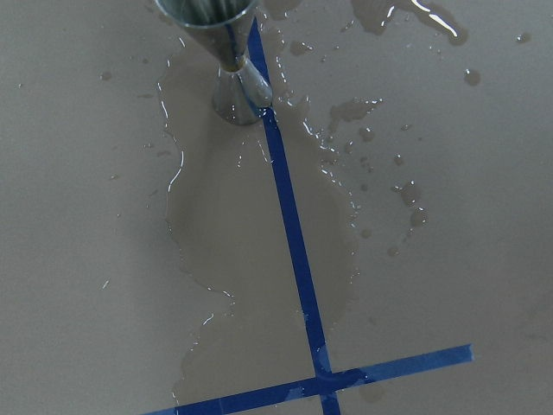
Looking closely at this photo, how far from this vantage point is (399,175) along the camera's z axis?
270 mm

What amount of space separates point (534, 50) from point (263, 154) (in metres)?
0.204

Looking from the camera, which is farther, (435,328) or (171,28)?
(171,28)

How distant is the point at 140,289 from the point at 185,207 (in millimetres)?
61

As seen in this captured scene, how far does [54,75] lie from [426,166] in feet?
0.888

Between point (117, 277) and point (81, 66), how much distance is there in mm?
155

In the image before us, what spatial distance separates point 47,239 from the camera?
0.888 ft

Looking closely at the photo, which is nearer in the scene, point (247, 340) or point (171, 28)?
point (247, 340)

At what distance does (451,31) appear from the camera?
11.21 inches

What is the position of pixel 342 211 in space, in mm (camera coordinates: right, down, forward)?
(44, 1, 267)

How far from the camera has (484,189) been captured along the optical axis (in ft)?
0.875

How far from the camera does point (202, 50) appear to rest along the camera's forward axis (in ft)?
0.946

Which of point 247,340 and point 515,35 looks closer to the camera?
point 247,340

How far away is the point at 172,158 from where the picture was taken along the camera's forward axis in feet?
0.907

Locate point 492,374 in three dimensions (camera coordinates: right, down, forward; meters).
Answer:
(0.134, 0.103, 0.249)

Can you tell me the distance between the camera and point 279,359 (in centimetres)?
25.4

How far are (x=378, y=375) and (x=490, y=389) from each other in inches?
2.74

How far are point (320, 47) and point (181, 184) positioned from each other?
0.139 m

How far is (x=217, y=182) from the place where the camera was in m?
0.273

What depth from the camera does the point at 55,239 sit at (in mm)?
271

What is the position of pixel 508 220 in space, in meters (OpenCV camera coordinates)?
(0.152, 0.007, 0.263)
